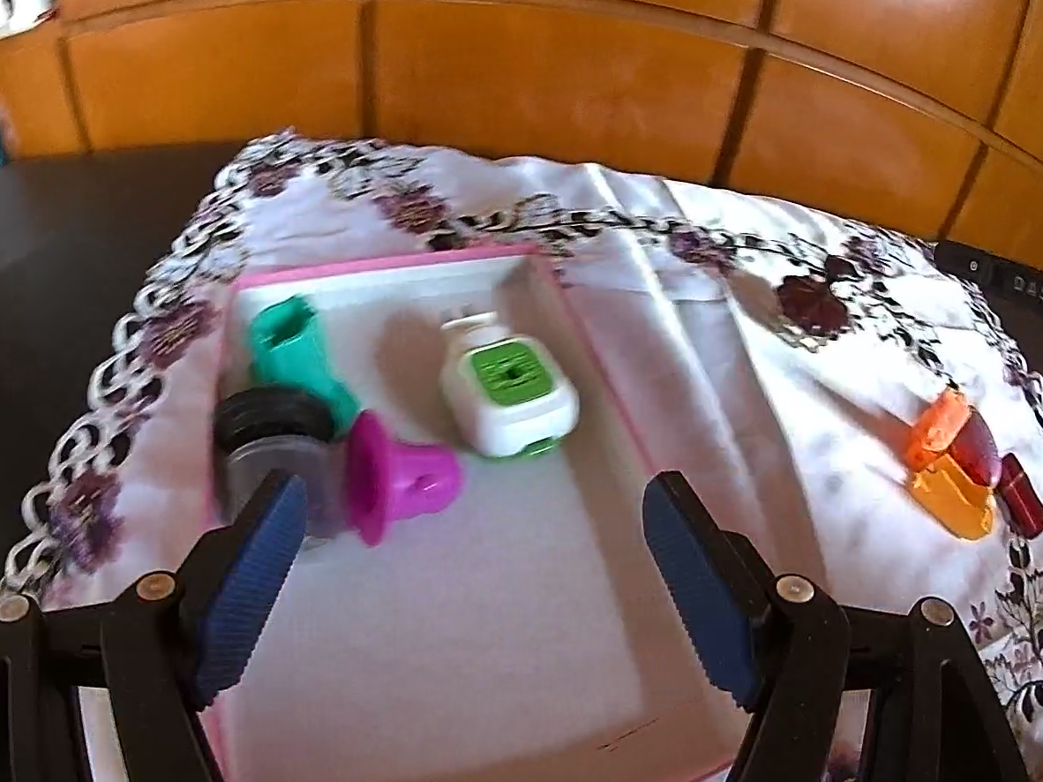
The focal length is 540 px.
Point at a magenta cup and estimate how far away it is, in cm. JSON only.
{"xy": [396, 479], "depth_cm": 19.7}
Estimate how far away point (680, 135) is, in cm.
51.9
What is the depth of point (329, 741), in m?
0.16
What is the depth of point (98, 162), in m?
0.50
